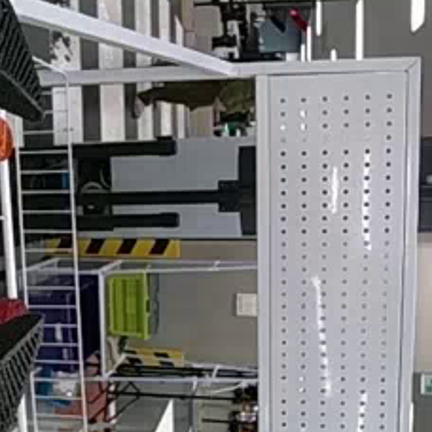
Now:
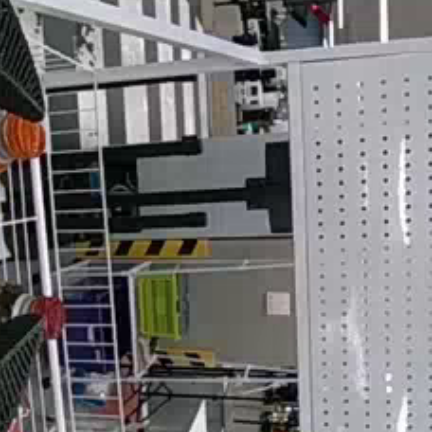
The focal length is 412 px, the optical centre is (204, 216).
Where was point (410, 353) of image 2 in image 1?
[364, 357]
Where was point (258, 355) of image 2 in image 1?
[228, 355]
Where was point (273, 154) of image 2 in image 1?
[247, 157]
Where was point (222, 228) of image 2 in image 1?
[194, 229]
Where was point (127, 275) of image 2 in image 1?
[98, 274]
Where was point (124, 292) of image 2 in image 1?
[93, 291]
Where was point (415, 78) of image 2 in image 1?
[376, 96]
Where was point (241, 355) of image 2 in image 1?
[211, 355]
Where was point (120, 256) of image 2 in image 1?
[90, 254]
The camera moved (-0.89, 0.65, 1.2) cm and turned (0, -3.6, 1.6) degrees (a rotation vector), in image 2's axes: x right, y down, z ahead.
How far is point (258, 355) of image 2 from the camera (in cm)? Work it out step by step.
Match in image 1: (228, 355)
Lens distortion: small
With the camera's turn undone = (228, 355) rotated by (0, 3.6, -1.6) degrees = (258, 355)
Shift in x = 258 - 258 = 0 px, too small to triangulate
Estimated depth: about 221.9 cm
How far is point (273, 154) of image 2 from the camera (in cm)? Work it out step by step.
Match in image 1: (247, 157)
Lens distortion: small
With the camera's turn undone = (247, 157) rotated by (0, 3.6, -1.6) degrees = (272, 155)
Shift in x = 272 - 273 = -1 px, too small to triangulate
Estimated depth: about 147.1 cm
